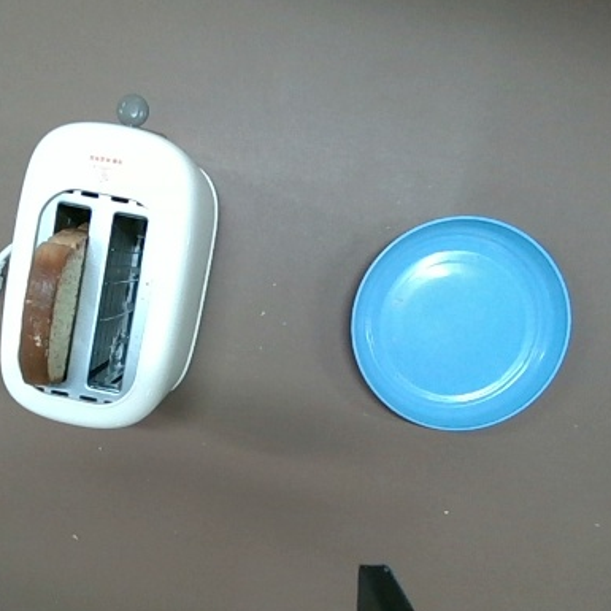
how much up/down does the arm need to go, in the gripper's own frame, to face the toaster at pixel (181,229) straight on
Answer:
4.8 inches up.
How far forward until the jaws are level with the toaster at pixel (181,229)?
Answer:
About 11.2 inches.
